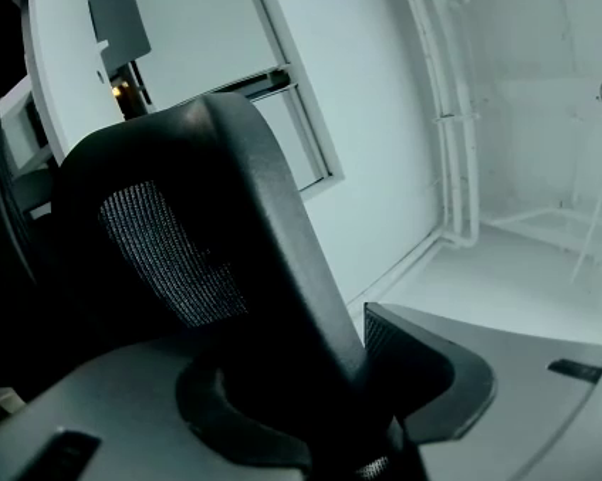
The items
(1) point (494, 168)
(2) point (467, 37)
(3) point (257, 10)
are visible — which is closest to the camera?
(3) point (257, 10)

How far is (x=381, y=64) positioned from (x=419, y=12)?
1.724 feet

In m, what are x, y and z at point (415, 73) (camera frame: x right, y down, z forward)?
(0.941, -1.400, 1.298)

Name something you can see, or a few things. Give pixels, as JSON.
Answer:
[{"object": "black mesh-backed office chair", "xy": [186, 247]}]

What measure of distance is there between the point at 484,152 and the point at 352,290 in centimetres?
205.2

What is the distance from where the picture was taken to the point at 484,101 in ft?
4.371

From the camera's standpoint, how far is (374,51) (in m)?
1.109

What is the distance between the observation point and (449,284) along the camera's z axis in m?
1.857

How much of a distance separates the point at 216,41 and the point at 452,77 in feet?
5.449

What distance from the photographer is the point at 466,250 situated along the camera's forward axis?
79.28 inches

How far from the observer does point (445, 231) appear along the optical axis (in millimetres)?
1976

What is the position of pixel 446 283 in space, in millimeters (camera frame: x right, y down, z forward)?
(1436, 483, 1886)

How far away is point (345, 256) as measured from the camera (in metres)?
1.650

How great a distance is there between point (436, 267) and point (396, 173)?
3.907ft

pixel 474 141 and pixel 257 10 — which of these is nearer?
pixel 257 10

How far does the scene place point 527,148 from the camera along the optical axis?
126.7 centimetres

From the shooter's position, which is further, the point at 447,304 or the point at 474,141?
the point at 447,304

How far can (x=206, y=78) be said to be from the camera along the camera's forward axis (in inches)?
38.44
